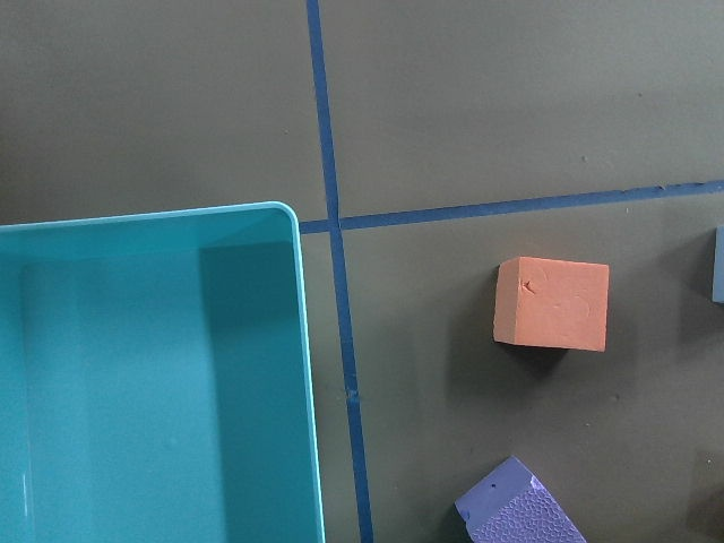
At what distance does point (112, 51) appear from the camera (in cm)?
41.7

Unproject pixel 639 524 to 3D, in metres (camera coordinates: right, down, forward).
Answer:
(0.218, 0.196, 0.412)

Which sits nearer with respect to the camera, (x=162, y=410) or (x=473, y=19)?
(x=162, y=410)

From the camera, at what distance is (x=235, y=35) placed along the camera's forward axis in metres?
0.422

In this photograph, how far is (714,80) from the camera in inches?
17.15

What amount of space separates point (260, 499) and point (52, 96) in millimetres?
353

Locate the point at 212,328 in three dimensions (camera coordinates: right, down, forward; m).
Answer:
(-0.116, 0.042, 0.406)

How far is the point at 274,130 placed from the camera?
0.418 meters

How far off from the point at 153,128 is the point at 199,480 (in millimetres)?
275

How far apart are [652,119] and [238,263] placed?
1.168ft

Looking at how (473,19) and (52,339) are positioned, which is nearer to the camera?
(52,339)

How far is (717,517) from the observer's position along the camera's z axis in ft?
1.361

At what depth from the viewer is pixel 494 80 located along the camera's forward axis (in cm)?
42.8

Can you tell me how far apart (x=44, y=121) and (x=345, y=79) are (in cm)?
23.9

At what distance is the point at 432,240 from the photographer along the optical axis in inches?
16.45

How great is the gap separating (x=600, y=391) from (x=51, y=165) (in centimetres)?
46.6

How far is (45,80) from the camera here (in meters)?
0.413

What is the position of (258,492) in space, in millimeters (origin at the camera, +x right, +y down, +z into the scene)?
(-79, 166, 400)

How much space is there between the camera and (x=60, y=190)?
1.340 feet

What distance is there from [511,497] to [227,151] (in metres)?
0.328
